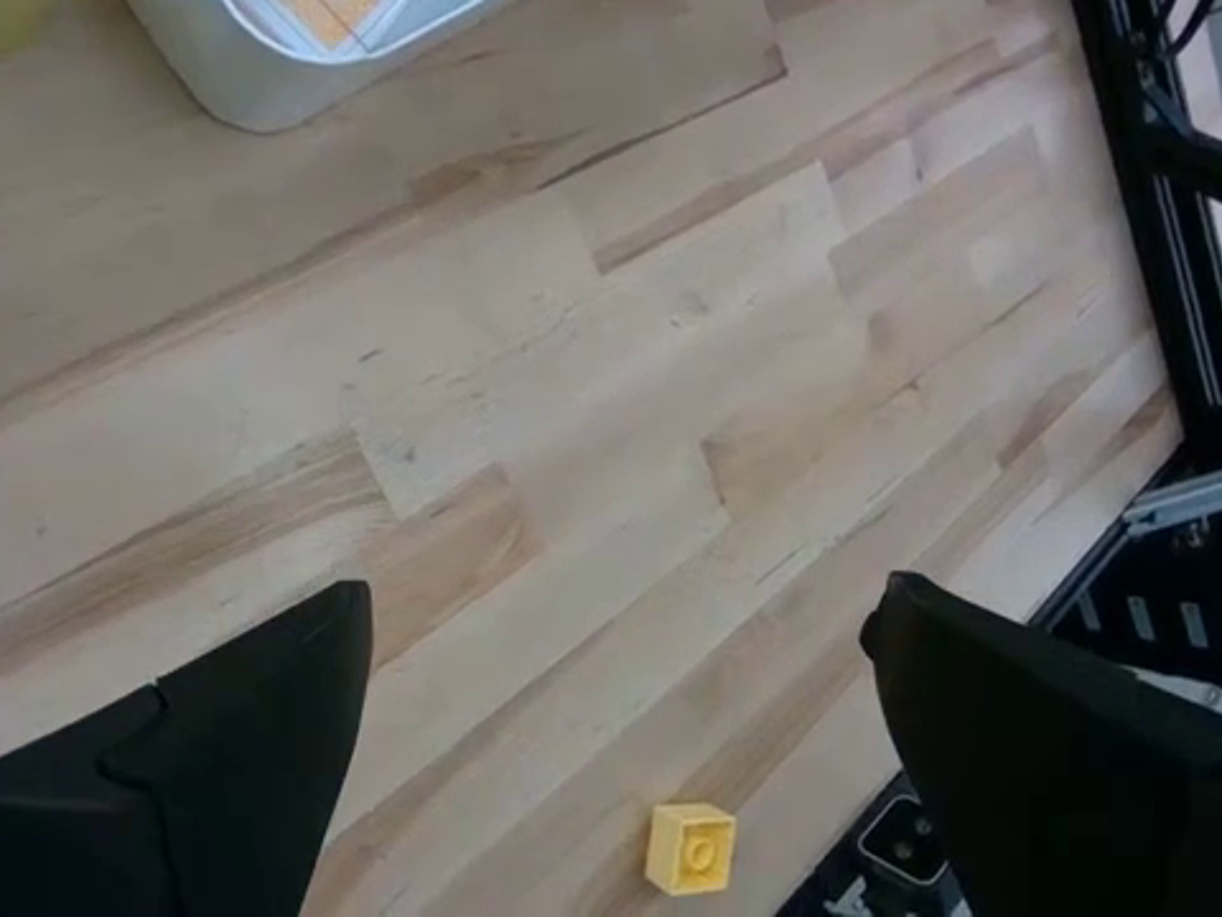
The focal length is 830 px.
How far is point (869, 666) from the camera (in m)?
0.44
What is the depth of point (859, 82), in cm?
43.6
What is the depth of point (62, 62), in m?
0.25
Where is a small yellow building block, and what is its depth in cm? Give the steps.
Location: (696, 829)
Edges: (651, 844), (731, 855)
Span in the image = sqrt((731 - 651)^2 + (855 - 844)^2) = 81 px
True span: about 3.7 cm
Depth = focal length * true span / span in the image = 830 * 3.7 / 81 = 37.9 cm
